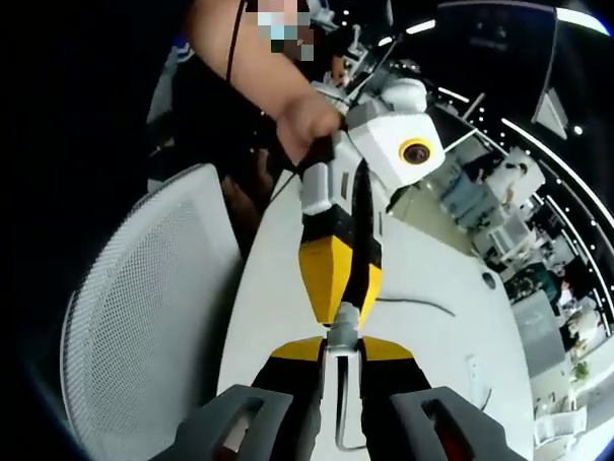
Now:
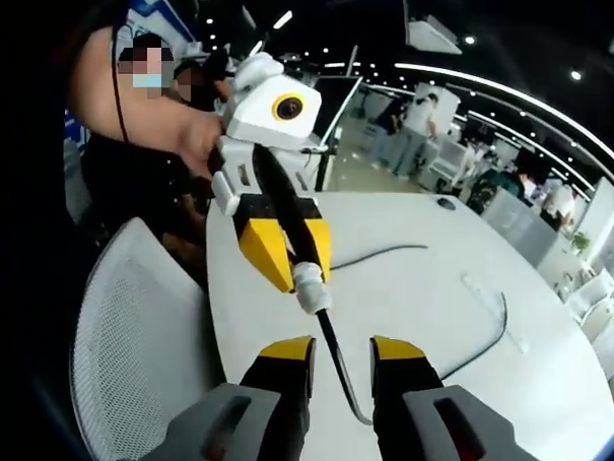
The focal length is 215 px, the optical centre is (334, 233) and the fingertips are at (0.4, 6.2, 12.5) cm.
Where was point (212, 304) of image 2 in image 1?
[245, 273]
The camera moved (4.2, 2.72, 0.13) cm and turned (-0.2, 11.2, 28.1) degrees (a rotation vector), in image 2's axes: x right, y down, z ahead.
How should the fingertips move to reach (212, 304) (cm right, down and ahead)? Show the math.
In image 1: (245, 273)
Lens distortion: too large to triangulate
Depth ≈ 29.2 cm
Right of the camera ≈ -19.6 cm
Down from the camera ≈ 11.4 cm
From the fingertips = (right, down, depth) − fingertips = (-19.6, 11.4, 29.2) − (0.4, 6.2, 12.5) = (-20.0, 5.2, 16.7) cm
Between the fingers? no
